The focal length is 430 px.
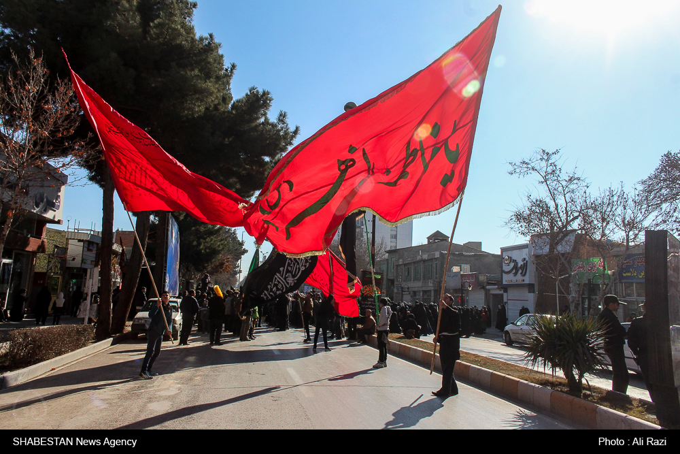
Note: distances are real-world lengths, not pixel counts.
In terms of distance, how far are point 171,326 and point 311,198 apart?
9.42 metres

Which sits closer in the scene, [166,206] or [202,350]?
[166,206]

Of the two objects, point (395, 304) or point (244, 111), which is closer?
point (244, 111)

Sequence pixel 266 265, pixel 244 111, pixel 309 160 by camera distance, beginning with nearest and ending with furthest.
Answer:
1. pixel 309 160
2. pixel 266 265
3. pixel 244 111

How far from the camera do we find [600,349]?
7281 millimetres

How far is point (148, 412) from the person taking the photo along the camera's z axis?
5.82 m

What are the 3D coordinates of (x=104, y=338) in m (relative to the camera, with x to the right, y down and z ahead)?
(-8.08, 3.83, 14.68)

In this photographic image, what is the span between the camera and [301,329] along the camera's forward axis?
939 inches

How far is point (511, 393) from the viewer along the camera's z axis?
805 centimetres

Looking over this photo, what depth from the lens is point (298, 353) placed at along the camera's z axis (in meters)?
12.9

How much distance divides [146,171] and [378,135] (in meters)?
3.89

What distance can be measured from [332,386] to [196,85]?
428 inches

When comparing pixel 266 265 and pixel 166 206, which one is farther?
pixel 266 265

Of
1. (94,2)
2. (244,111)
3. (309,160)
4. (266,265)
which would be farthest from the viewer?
(244,111)

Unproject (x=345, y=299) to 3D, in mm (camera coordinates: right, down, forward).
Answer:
(159, 2266, 13328)

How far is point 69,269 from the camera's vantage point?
1163 inches

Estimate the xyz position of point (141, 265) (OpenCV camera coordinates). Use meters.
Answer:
(-7.16, 1.40, 15.45)

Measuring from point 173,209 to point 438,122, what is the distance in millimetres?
4511

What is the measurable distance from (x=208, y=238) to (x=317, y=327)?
24492 mm

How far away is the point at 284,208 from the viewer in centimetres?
656

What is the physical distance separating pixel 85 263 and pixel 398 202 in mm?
29669

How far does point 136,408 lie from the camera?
602 centimetres

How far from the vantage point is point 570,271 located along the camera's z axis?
19.8 m
